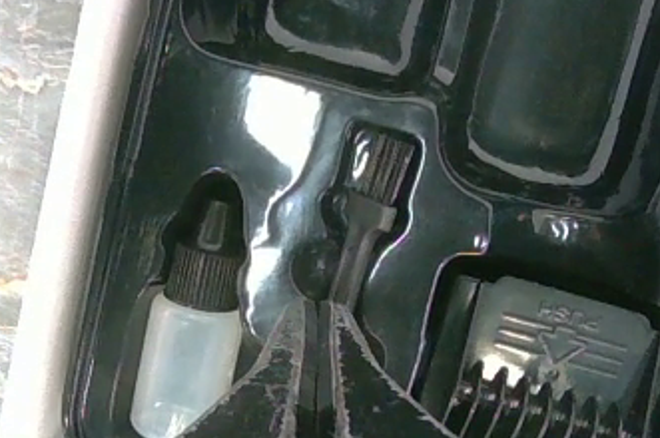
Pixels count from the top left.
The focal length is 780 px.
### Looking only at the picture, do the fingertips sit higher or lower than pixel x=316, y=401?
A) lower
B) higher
B)

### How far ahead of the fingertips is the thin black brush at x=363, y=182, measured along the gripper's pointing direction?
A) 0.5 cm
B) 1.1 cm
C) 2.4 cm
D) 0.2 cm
C)

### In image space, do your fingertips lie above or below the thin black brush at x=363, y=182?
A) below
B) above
A)

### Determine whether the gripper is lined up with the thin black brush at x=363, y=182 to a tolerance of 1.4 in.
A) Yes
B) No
A)

